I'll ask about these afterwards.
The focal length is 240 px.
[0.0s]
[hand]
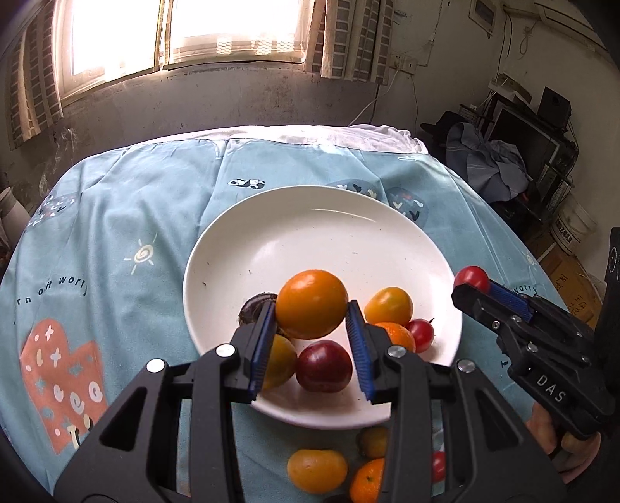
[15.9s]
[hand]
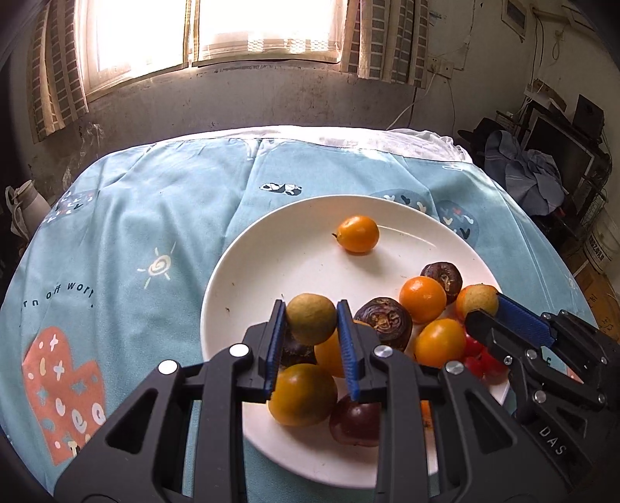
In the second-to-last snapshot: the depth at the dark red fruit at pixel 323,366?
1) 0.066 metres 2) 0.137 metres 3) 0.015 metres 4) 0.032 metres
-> 2
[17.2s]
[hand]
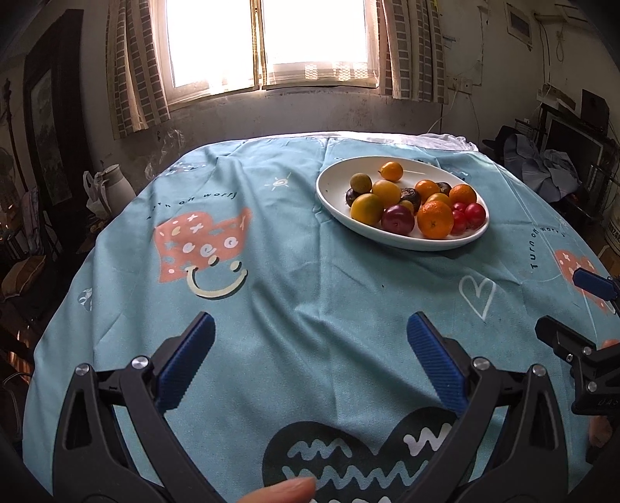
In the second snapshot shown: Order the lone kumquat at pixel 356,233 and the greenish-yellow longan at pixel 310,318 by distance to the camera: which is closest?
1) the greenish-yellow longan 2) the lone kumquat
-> 1
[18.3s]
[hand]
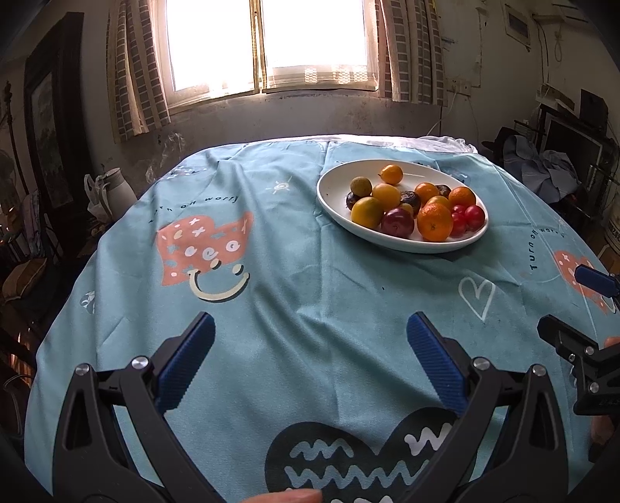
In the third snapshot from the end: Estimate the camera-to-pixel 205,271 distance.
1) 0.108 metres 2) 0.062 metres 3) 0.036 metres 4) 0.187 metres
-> 4
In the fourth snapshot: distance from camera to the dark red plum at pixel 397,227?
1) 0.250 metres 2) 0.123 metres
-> 1
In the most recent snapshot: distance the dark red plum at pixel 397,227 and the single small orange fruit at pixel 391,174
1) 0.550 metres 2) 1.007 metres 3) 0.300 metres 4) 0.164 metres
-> 4
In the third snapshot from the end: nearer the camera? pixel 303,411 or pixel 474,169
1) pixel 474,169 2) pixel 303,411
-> 2
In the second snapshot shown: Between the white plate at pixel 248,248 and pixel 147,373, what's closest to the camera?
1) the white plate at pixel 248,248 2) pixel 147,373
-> 2
